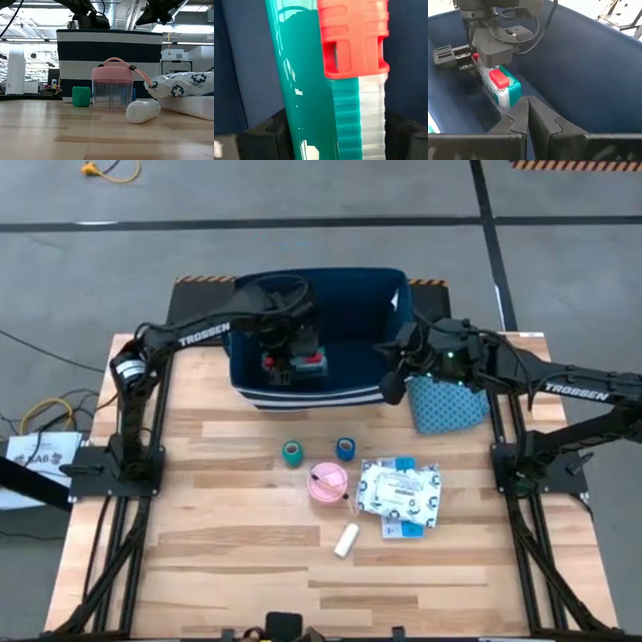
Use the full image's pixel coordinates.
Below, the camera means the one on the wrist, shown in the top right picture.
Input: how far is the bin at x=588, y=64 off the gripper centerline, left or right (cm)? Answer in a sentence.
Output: The left/right gap between the gripper fingers and the bin at x=588, y=64 measures 13.9 cm right.
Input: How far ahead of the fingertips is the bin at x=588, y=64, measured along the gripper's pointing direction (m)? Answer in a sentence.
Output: The forward distance from the fingertips along the gripper's axis to the bin at x=588, y=64 is 0.199 m.
